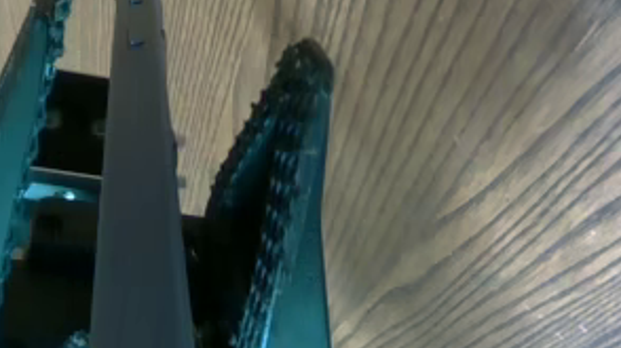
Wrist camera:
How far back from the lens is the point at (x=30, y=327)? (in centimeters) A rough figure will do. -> 15 cm
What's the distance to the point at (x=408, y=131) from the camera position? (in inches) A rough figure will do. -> 12 in
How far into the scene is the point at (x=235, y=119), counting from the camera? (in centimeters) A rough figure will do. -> 38 cm
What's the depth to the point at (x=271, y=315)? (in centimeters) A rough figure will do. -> 16 cm
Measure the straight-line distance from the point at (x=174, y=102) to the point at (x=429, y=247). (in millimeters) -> 173 mm
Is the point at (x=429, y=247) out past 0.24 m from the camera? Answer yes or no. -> yes
